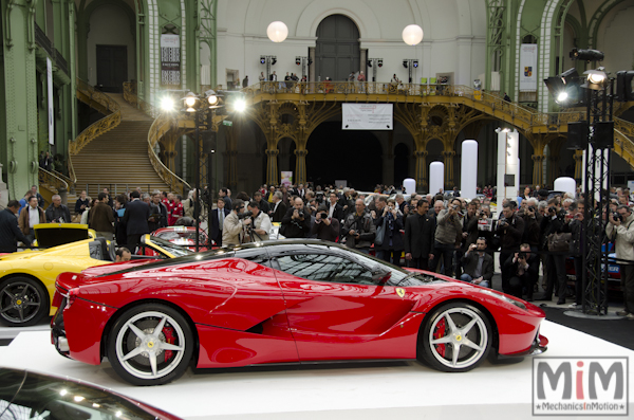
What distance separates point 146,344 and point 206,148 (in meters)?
7.90

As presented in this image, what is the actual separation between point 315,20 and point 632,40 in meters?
20.4

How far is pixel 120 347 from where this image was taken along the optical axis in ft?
14.0

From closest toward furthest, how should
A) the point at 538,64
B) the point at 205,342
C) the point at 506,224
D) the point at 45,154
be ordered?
the point at 205,342 → the point at 506,224 → the point at 45,154 → the point at 538,64

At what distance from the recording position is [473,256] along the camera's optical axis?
28.8 feet

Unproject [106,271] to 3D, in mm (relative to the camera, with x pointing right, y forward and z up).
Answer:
(-1890, 4949, -549)

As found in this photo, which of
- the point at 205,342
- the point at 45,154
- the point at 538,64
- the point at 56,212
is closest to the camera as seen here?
the point at 205,342

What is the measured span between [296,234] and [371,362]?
4998 millimetres

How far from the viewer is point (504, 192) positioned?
51.7 ft

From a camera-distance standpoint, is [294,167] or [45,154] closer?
[45,154]

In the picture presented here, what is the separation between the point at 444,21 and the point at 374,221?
28.8m

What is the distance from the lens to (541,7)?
31922mm

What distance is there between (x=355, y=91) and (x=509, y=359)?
1005 inches

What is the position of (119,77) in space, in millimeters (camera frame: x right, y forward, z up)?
(-12060, 33781, 8083)

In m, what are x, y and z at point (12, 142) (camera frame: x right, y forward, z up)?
(-9.44, 17.09, 2.09)

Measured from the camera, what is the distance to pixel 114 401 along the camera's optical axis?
6.82 ft

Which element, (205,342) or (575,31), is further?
(575,31)

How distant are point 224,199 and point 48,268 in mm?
5960

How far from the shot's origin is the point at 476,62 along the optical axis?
1359 inches

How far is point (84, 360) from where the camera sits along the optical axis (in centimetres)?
429

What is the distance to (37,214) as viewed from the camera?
11.3 meters

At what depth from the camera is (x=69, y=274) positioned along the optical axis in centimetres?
489

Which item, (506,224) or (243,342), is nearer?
(243,342)
